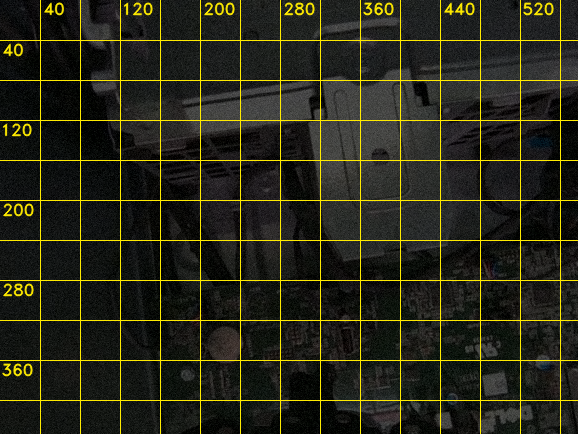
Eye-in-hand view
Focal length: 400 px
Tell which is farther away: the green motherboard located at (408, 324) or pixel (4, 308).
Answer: The green motherboard located at (408, 324) is farther.
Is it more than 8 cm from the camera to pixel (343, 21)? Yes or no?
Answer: yes
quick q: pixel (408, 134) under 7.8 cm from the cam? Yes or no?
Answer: no
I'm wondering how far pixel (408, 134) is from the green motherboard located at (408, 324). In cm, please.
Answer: Close to 12.1 cm.
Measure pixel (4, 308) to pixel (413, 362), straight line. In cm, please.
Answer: Looks like 19.4 cm.
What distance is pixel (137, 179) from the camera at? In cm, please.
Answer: 22.6 cm, roughly.
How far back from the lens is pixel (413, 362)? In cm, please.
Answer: It's roughly 22.0 cm from the lens.
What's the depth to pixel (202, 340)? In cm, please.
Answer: The camera is 22.0 cm from pixel (202, 340).
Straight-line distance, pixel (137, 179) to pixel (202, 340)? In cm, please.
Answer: My estimate is 9.8 cm.
